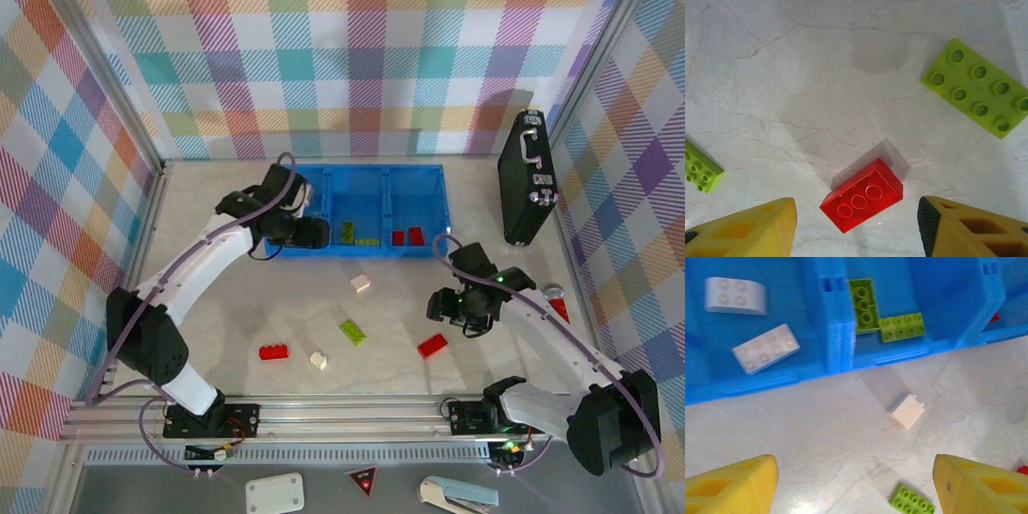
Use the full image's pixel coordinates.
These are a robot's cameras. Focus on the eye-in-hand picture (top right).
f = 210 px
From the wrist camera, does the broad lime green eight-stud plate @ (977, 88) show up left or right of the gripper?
right

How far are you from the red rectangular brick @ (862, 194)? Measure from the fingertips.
roughly 0.075m

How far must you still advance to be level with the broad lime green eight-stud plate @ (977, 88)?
roughly 0.058m

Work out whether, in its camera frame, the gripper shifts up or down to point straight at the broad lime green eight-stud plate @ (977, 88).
up

